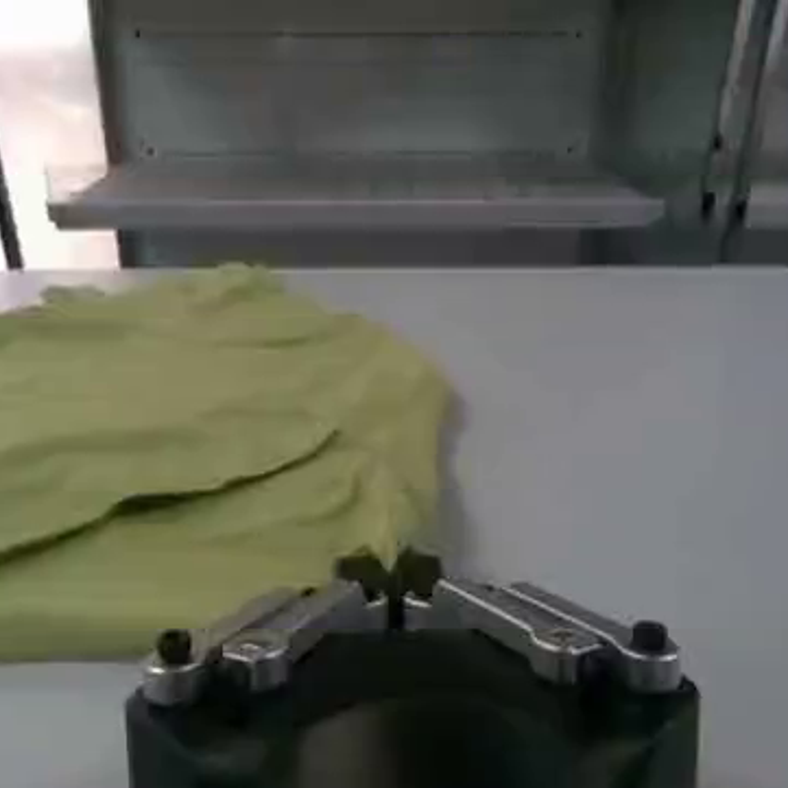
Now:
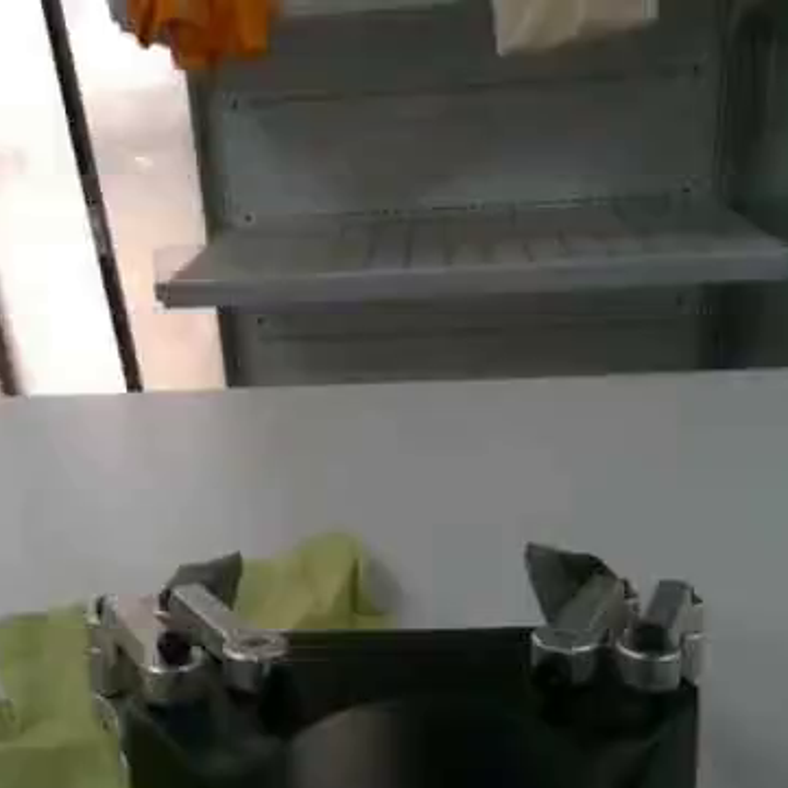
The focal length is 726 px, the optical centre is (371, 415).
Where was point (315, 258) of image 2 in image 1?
[209, 188]
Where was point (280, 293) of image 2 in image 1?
[172, 218]
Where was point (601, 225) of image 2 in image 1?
[483, 174]
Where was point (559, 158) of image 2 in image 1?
[452, 110]
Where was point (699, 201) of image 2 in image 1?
[577, 160]
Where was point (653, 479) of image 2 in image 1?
[430, 333]
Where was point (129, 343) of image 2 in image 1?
[19, 260]
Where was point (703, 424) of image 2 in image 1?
[487, 301]
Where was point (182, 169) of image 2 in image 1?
[86, 99]
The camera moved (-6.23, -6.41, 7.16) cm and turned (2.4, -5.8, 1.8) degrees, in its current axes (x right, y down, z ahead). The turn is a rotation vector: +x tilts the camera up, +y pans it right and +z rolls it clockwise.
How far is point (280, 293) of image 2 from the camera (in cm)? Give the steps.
In image 1: (172, 218)
Lens distortion: small
With the camera's turn undone = (172, 218) rotated by (-2.4, 5.8, -1.8) degrees = (245, 259)
Parallax in x = 245 - 280 = -35 px
Pixels from centre = 245 - 371 = -126 px
Depth = (focal length * move right - pixels from centre * move ahead) / parallax = (726 * (-6.23) - (-126) * 7.16) / (-35) = (-4522.98 - (-902.16)) / (-35) = -3620.82 / (-35) = 103.5 cm
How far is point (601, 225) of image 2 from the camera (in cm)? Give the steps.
In image 1: (483, 174)
Lens distortion: small
With the camera's turn undone = (483, 174) rotated by (-2.4, 5.8, -1.8) degrees = (550, 198)
Parallax in x = 550 - 601 = -51 px
Pixels from centre = 550 - 371 = 179 px
Depth = (focal length * move right - pixels from centre * move ahead) / parallax = (726 * (-6.23) - 179 * 7.16) / (-51) = (-4522.98 - 1281.64) / (-51) = -5804.62 / (-51) = 113.8 cm
